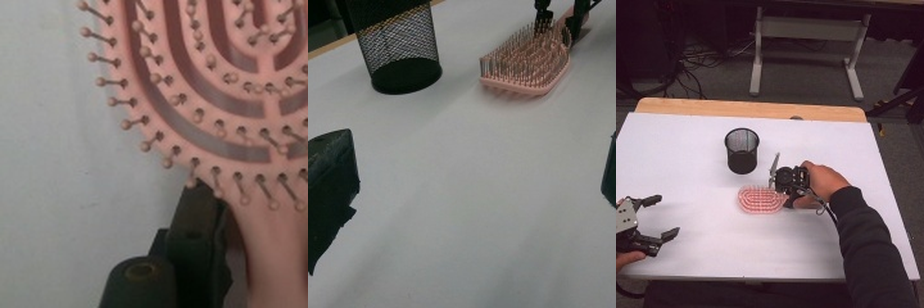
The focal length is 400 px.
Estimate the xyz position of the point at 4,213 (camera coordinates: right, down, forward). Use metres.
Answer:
(-0.039, 0.016, 0.117)

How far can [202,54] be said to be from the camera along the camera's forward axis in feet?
0.261

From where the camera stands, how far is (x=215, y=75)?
7.9cm

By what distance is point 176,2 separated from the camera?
80 mm

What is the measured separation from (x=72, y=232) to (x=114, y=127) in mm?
31

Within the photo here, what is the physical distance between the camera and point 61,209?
0.115 meters

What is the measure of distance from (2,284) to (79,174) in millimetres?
39

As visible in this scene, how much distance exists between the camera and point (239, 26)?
78 mm

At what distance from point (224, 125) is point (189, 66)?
14 millimetres

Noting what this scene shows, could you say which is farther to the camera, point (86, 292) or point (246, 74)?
point (86, 292)

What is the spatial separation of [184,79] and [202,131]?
1.1 centimetres

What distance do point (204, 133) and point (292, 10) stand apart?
0.098ft

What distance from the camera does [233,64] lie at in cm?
7.9

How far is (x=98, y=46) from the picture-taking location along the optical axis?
10.8 centimetres

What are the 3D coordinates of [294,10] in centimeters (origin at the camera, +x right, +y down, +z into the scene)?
(2.8, -2.9, 7.7)

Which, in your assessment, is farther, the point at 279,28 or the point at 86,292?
the point at 86,292

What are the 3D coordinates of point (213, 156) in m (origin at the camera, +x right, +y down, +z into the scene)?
(0.012, 0.001, 0.080)

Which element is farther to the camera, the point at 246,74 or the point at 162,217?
the point at 162,217

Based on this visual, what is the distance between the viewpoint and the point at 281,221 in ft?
0.261

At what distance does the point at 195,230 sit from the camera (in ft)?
0.236
